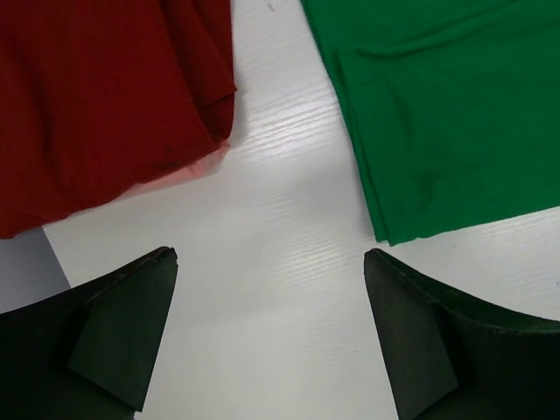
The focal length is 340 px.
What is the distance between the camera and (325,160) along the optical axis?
27.0 centimetres

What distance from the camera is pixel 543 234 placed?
0.25 metres

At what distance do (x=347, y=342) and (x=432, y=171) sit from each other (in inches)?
6.46

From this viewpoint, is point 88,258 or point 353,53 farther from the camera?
point 88,258

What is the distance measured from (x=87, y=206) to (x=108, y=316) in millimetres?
211

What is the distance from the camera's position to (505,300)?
0.886 feet

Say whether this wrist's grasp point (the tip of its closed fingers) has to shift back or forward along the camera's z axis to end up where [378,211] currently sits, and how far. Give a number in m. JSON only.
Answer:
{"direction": "forward", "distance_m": 0.115}

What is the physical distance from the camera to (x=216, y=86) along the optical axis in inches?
9.60

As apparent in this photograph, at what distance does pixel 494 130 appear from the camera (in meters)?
0.24

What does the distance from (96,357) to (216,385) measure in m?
0.29

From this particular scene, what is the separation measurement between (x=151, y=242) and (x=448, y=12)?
0.30 metres

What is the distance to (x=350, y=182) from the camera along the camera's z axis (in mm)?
271

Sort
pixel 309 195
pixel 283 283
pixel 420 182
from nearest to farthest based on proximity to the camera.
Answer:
pixel 420 182 → pixel 309 195 → pixel 283 283

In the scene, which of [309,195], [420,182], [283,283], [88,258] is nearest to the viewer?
[420,182]

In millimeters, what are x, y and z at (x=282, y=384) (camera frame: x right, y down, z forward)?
(0, 164, 330)

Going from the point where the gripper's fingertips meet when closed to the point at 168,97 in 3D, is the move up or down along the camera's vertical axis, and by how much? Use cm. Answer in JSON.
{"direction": "up", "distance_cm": 9.2}

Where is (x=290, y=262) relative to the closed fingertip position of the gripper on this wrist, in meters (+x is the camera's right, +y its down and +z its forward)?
(0.012, 0.025, 0.147)

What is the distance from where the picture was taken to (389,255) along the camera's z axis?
0.13 m

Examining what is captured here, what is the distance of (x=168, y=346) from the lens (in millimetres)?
344

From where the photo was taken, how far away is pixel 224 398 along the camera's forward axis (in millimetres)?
348

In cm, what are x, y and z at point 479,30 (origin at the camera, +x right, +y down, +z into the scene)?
(13.2, -12.4, 22.6)

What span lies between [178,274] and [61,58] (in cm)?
19.3

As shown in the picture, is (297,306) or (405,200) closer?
(405,200)

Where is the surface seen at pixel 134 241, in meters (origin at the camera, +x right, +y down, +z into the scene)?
(-0.139, 0.025, 0.320)

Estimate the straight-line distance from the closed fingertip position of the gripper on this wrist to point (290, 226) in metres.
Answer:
0.14

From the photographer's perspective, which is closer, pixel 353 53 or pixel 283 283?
pixel 353 53

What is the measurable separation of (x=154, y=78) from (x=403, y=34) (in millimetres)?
172
